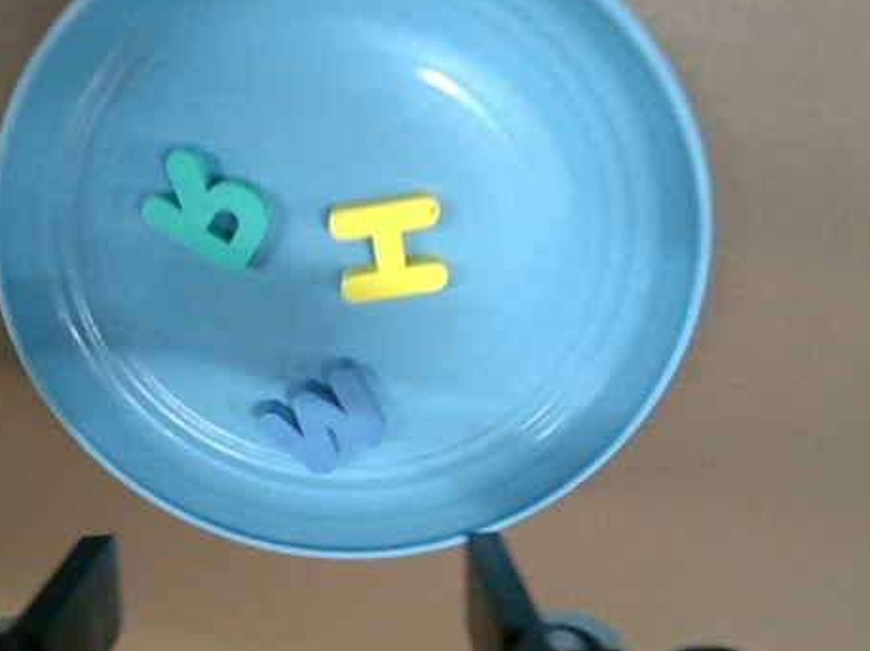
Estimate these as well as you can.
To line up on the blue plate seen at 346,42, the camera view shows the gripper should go up.
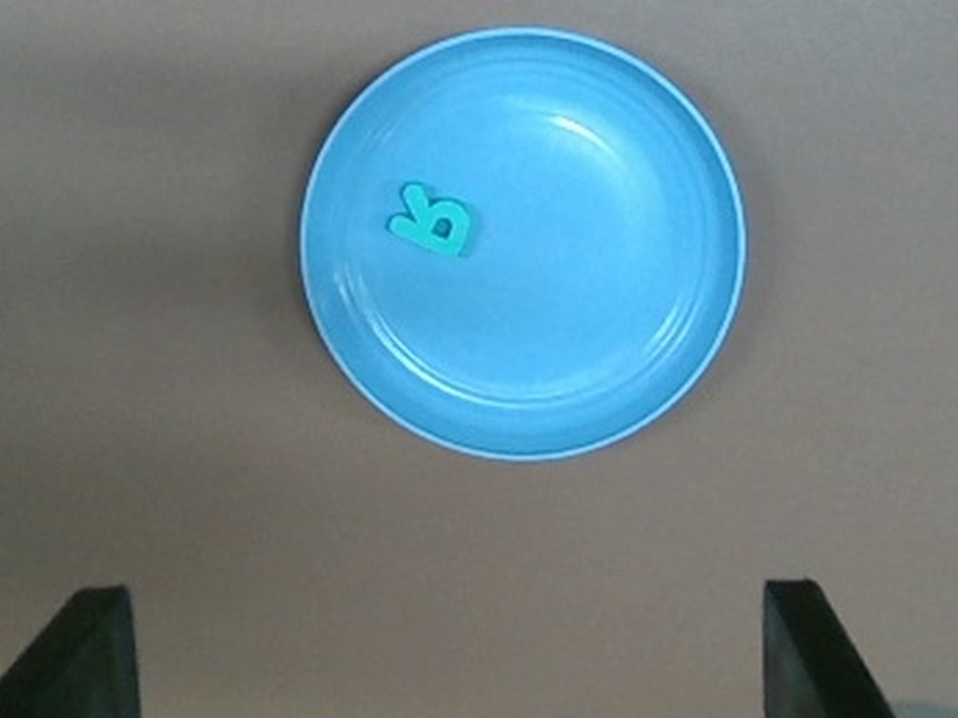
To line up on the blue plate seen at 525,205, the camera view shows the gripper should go up.
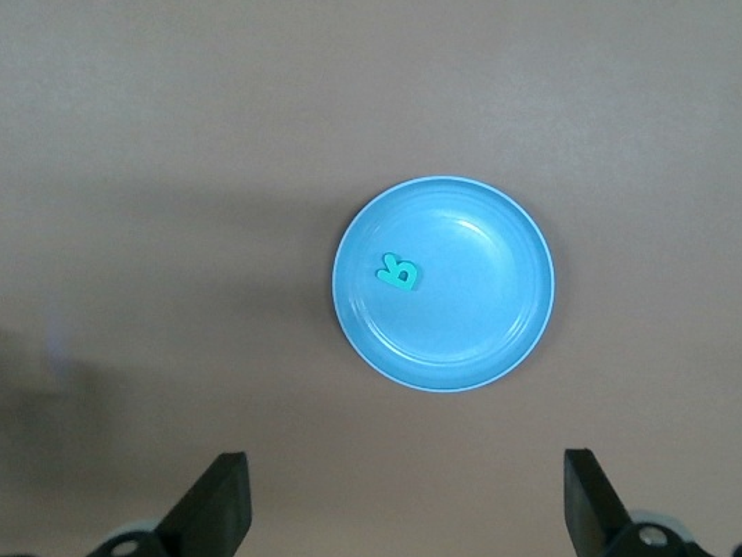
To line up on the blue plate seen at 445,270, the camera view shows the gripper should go up.
